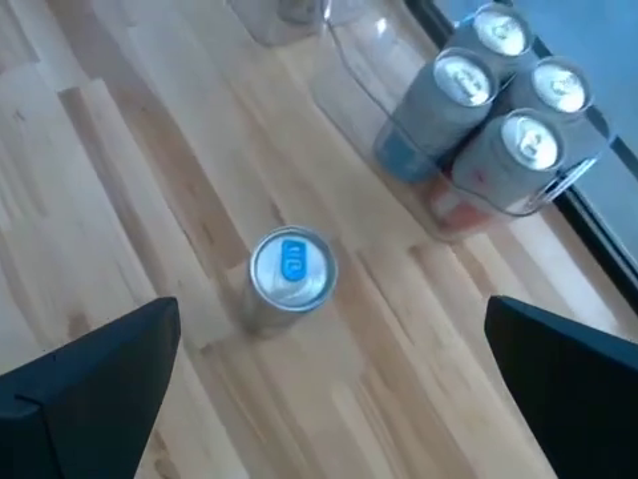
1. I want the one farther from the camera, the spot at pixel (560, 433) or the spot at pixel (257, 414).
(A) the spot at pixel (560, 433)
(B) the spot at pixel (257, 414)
B
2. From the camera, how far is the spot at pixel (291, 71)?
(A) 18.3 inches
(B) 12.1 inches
A
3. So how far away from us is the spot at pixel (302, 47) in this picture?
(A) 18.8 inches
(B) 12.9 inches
A
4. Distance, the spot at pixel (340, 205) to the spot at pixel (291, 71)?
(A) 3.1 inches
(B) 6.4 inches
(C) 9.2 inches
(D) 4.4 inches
B
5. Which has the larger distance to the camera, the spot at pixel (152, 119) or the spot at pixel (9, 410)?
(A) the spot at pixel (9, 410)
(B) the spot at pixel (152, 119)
B
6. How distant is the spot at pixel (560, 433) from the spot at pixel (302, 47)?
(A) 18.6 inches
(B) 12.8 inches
A
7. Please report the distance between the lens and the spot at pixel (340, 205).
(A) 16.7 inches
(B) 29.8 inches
A
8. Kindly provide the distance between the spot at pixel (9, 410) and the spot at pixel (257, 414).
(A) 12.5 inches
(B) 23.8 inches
A
